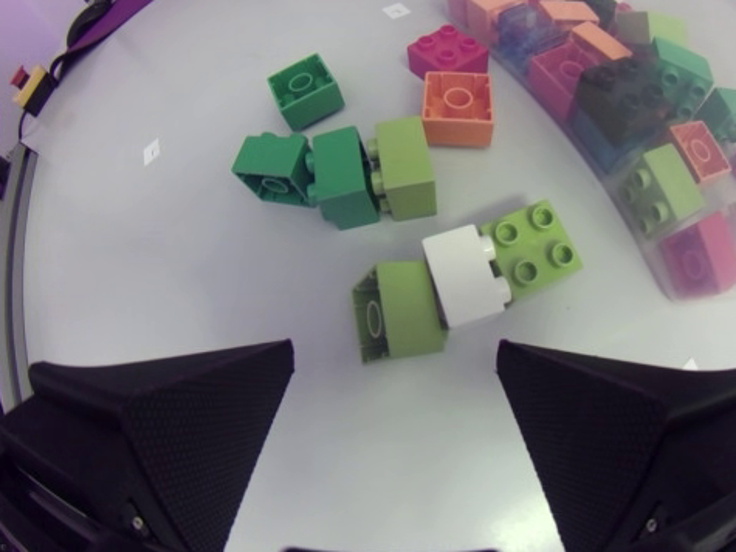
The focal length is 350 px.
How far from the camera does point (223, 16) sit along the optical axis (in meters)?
0.24

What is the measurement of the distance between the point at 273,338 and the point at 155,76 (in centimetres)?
26.9

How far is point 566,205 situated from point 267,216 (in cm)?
14.3

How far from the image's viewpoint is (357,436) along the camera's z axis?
136 millimetres

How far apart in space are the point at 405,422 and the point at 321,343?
0.05 meters

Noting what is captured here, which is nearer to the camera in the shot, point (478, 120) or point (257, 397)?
point (257, 397)

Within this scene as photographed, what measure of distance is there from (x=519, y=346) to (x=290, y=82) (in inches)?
6.46

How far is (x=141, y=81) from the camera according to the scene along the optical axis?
0.802ft

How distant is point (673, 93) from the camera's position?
65 mm

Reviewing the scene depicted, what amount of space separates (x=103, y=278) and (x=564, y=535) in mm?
267

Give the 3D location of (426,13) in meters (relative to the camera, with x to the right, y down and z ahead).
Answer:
(0.036, -0.178, 0.188)

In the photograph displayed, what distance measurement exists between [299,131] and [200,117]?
86mm

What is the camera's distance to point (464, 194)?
0.15 metres

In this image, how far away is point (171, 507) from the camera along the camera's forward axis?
45 mm

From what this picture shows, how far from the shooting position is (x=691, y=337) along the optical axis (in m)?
0.11

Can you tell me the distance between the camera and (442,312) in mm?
115

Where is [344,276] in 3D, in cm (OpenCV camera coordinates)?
(-1.0, 0.0, 15.3)

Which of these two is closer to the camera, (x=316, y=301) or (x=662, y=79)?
(x=662, y=79)

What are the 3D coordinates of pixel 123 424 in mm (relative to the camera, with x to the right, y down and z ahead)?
(-37, 22, 40)

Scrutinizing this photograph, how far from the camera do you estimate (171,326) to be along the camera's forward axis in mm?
167

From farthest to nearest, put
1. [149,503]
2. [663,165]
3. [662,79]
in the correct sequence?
[663,165] → [662,79] → [149,503]

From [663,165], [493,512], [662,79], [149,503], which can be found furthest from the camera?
[493,512]

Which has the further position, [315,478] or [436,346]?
[315,478]
